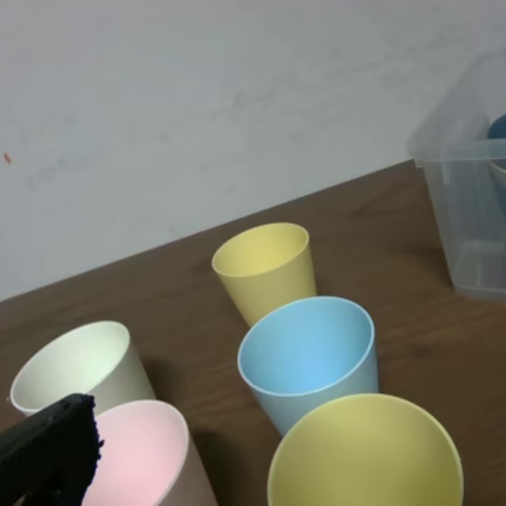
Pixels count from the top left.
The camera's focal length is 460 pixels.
The separation between the fingertips and the yellow cup seen at (x=366, y=454) measures 15 centimetres.
The separation between the fingertips and the light blue cup seen at (x=307, y=360) measures 22 centimetres.
